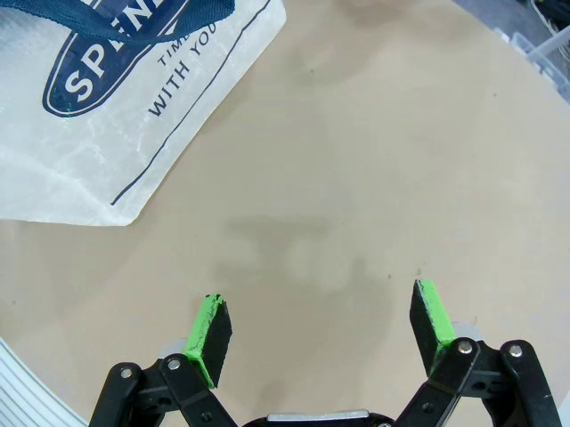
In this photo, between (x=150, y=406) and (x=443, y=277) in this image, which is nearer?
(x=150, y=406)

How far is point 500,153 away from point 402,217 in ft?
0.469

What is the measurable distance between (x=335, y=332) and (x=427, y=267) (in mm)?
98

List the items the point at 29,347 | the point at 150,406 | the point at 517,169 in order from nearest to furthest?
the point at 150,406
the point at 29,347
the point at 517,169

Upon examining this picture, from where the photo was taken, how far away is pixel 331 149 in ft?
0.878

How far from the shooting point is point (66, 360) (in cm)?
23.4

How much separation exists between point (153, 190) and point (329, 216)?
0.482 ft

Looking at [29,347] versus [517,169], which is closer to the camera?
[29,347]

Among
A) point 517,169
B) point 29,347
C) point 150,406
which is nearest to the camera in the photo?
point 150,406

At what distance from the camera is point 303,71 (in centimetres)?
27.2

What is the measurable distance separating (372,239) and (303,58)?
17.6cm

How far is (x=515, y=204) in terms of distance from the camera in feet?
0.911

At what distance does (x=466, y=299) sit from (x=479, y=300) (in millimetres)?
17

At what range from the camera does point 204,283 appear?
0.250m

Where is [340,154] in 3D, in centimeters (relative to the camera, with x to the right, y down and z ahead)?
(4.6, -5.6, 26.8)

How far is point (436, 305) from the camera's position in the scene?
110 mm

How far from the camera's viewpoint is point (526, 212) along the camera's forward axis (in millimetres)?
278

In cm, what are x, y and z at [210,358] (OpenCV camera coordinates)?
(-2.6, 4.8, 10.3)

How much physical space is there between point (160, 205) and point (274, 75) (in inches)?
5.93

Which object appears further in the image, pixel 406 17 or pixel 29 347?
pixel 406 17

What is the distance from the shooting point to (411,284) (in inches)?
10.32

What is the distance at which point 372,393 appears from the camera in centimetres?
25.1

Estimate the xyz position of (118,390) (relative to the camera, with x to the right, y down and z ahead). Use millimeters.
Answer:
(-48, 50, 76)
